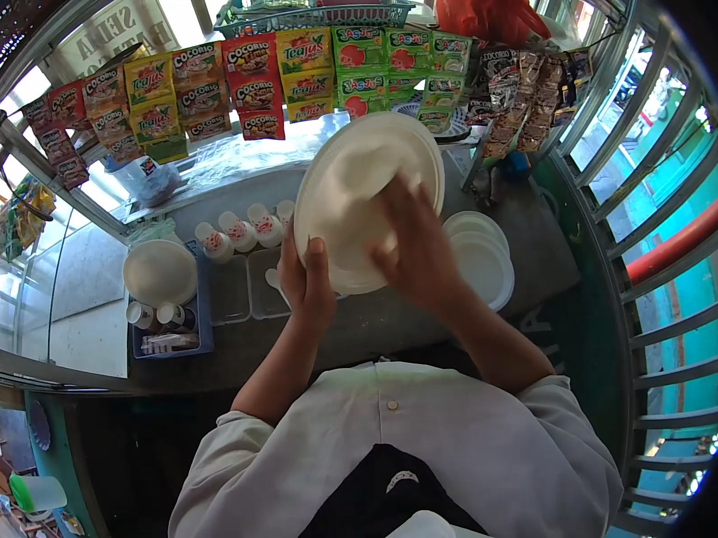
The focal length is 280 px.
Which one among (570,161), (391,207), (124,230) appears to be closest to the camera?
(391,207)

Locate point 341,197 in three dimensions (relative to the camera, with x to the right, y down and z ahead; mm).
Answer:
(-17, -74, 278)

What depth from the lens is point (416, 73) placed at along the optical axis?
0.327 m

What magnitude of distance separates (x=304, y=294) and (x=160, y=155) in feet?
1.087

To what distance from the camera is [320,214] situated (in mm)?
274

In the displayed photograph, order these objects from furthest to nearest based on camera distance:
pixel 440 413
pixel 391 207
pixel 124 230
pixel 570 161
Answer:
pixel 570 161, pixel 124 230, pixel 391 207, pixel 440 413

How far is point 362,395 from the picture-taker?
0.278 meters

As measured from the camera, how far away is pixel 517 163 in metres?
0.719

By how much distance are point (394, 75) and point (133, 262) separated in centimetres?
72.7

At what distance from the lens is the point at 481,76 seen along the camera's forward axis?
36.3 cm

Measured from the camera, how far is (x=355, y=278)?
309mm

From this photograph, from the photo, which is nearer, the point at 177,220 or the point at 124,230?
the point at 124,230

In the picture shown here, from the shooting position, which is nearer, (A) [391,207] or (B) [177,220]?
(A) [391,207]

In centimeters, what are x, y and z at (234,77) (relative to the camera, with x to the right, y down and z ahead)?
(-16.3, -26.9, 28.6)

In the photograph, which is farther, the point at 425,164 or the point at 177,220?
the point at 177,220

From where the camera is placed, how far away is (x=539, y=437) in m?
0.181

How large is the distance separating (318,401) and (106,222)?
620 millimetres

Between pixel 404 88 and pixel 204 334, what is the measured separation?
643 millimetres

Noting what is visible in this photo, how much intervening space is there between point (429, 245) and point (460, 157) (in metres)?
0.636

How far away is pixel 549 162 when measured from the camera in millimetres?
751

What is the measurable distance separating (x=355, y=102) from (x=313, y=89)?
0.218ft

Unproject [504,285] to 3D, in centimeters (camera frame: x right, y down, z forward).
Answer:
(37.3, 3.8, 63.6)

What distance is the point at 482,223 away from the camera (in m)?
0.675
